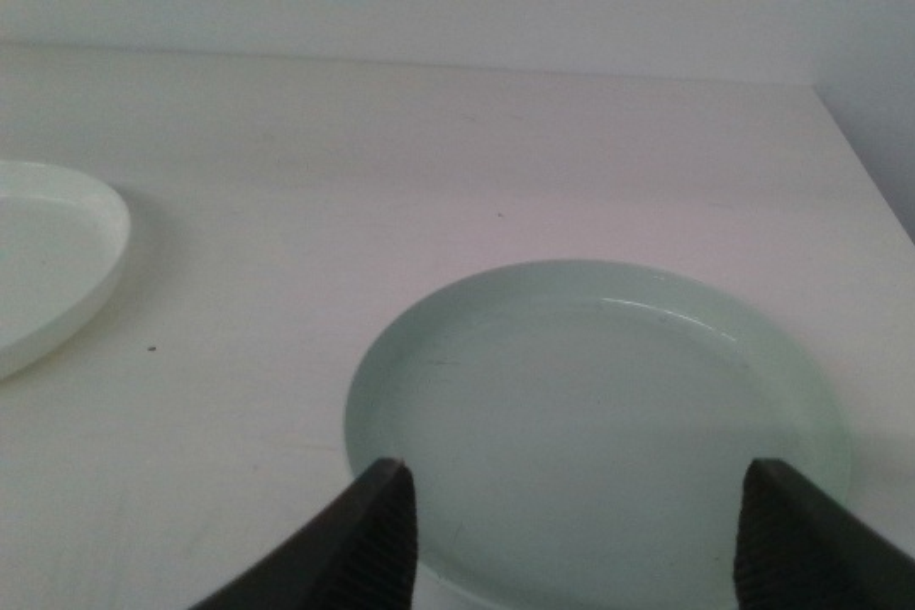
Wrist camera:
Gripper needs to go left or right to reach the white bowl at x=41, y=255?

left

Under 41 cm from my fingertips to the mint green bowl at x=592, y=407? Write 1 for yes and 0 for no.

1

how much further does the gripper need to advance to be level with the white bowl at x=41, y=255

25.8 cm

